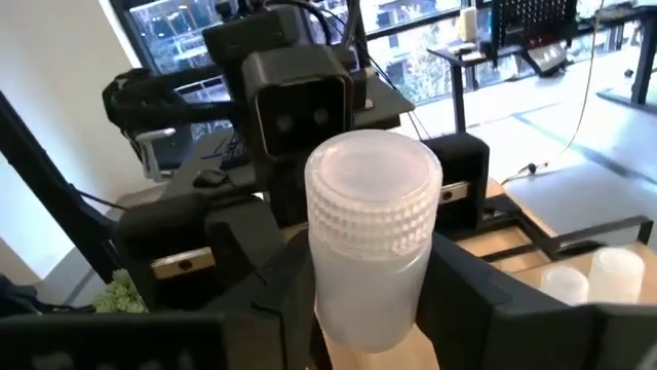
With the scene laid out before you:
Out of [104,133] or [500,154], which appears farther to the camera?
[104,133]

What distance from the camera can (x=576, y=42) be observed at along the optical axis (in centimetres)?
322.6

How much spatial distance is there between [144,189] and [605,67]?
4.70 meters

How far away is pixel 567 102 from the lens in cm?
288.3

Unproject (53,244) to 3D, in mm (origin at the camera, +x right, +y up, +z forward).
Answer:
(-2215, -463, 2581)

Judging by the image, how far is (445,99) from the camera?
11.881ft

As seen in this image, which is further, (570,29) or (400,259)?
(570,29)

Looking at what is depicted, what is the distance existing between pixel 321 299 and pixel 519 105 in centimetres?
350.7

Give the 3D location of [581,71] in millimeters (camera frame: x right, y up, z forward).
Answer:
(2474, 1144, 3311)

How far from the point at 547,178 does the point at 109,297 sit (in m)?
2.32

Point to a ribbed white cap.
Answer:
[372,190]

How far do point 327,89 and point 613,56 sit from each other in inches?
170.88

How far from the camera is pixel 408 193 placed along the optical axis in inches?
2.87

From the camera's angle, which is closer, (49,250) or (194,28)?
(49,250)

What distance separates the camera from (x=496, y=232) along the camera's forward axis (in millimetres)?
612

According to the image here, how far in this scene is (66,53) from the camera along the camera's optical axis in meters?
2.78

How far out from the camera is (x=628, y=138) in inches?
87.48

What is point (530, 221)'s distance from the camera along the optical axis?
1.949 ft
